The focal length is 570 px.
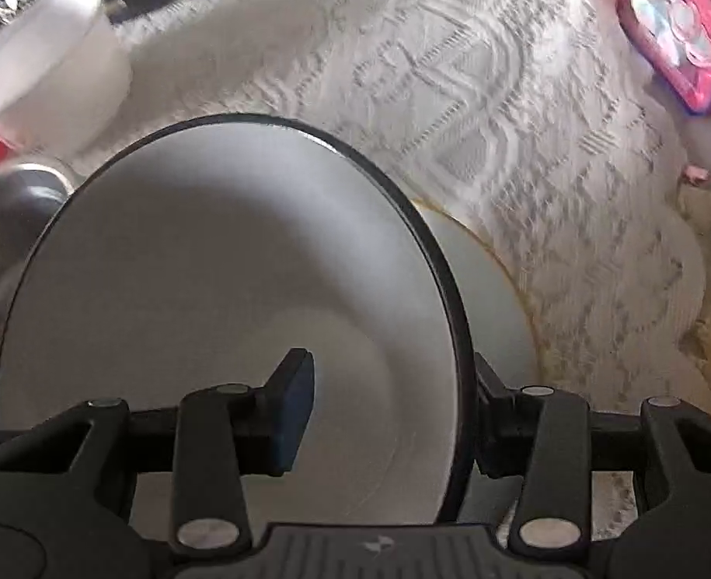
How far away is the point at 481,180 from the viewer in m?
0.28

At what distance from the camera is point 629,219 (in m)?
0.24

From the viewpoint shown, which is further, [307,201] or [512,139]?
[512,139]

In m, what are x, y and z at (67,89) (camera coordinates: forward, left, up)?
(0.340, 0.197, 0.129)

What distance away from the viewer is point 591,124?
27.1cm

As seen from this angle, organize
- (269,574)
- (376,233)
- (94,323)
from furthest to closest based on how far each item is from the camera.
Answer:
1. (94,323)
2. (376,233)
3. (269,574)

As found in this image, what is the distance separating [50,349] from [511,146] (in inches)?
9.05

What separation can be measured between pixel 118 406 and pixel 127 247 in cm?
7.7

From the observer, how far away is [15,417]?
0.467 feet

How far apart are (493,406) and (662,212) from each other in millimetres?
188

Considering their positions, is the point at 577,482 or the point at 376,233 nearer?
the point at 577,482

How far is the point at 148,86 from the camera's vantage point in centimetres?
40.5

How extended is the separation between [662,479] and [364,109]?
291 millimetres

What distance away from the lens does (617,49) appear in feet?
0.93

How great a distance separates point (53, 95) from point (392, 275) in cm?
31.7

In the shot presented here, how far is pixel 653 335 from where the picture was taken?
215 millimetres

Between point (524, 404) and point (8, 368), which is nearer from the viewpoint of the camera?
point (524, 404)

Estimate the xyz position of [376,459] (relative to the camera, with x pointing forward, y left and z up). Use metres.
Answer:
(0.145, -0.005, -0.044)

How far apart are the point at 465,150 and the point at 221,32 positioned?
239 millimetres

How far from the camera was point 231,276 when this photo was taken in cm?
16.5

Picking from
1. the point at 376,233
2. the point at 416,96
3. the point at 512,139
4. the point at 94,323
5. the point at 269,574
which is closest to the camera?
the point at 269,574

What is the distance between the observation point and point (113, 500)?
0.239 feet

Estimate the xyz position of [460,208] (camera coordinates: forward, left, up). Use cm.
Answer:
(27.5, -5.1, 3.8)
